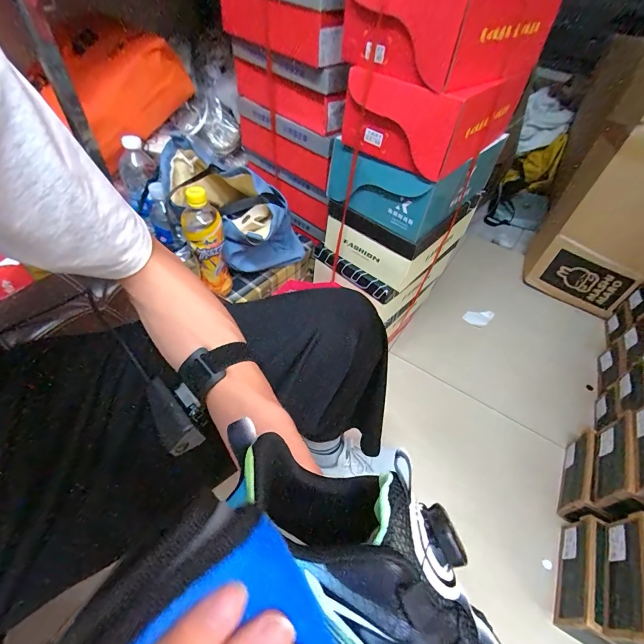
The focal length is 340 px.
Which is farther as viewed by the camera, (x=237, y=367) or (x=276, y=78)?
(x=276, y=78)

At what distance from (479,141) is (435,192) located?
0.156 meters

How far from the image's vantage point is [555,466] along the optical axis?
0.800m

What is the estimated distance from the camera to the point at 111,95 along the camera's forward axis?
80.3 centimetres

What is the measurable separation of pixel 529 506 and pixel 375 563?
861 mm

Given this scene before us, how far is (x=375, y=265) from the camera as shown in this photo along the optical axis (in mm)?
701

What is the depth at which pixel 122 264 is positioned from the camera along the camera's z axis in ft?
0.989

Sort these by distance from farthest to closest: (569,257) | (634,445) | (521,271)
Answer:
(521,271) → (569,257) → (634,445)

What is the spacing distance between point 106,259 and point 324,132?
1.813ft

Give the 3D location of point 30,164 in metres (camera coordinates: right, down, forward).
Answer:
(-0.190, -0.102, 0.221)

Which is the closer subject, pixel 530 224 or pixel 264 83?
pixel 264 83

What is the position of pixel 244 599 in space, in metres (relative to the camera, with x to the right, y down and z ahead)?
(-0.030, 0.105, 0.129)

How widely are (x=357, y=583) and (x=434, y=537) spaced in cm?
4.1

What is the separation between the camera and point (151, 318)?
0.322 metres

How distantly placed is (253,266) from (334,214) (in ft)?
0.670

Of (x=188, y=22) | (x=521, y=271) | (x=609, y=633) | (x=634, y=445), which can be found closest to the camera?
(x=609, y=633)

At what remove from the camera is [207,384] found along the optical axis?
291 millimetres

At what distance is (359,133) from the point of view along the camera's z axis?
0.571m

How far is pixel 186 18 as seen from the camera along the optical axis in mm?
828

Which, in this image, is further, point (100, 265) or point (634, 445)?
point (634, 445)

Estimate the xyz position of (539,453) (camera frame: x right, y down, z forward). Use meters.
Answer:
(0.526, 0.319, 0.824)

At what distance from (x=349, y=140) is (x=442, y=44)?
183mm

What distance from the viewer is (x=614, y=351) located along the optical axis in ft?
3.292
